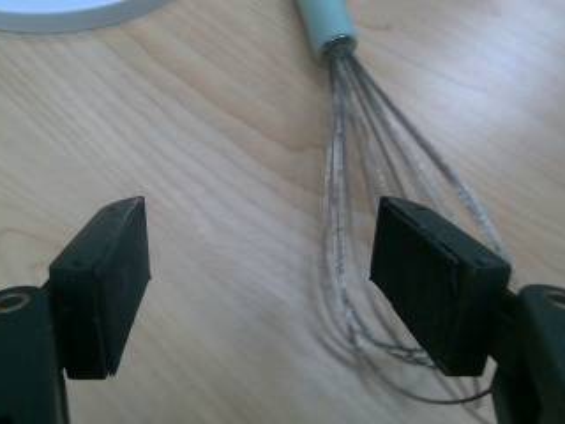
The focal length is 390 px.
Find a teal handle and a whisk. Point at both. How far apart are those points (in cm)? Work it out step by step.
Teal handle: at (327, 22), depth ≈ 19.1 cm
Whisk: at (387, 163), depth ≈ 19.1 cm
Gap in the image plane ≈ 7.7 cm
Depth gap = 19.1 - 19.1 = 0.0 cm
Total distance = √(gap in the image plane² + depth gap²) = √(7.7² + 0.0²) = 7.7 cm
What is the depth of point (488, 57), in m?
0.22
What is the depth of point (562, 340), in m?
0.06
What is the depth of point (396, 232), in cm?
9.4
